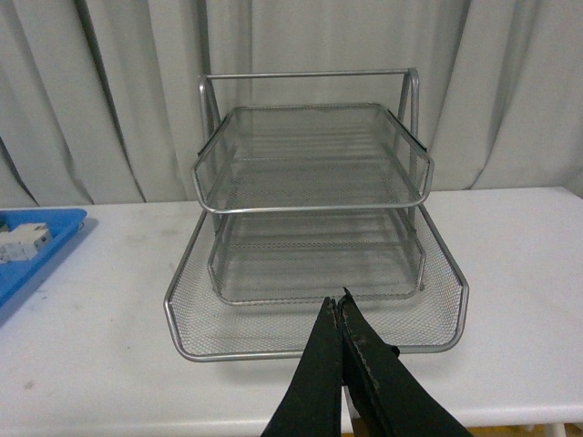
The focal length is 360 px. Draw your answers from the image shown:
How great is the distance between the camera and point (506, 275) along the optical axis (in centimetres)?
52.3

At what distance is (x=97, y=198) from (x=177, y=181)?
0.177m

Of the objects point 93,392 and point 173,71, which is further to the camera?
point 173,71

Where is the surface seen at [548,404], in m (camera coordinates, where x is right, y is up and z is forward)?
(0.251, -0.178, 0.351)

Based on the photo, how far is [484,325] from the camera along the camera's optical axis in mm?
443

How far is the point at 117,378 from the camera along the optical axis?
1.294 ft

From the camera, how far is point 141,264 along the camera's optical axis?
1.873 ft

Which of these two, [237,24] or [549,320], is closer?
[549,320]

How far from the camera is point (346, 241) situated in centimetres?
60.6

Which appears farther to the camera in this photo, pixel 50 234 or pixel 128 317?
pixel 50 234

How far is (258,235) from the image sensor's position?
63.0cm

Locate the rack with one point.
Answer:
(310, 228)

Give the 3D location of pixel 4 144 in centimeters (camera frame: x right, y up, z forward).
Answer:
(-54.1, 14.8, 67.4)

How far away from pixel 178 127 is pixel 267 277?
312mm

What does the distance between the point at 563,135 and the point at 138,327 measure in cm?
78.3

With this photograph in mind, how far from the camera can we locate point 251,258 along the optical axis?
57.5cm

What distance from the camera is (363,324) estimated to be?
0.084 metres

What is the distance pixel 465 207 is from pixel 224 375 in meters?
0.539
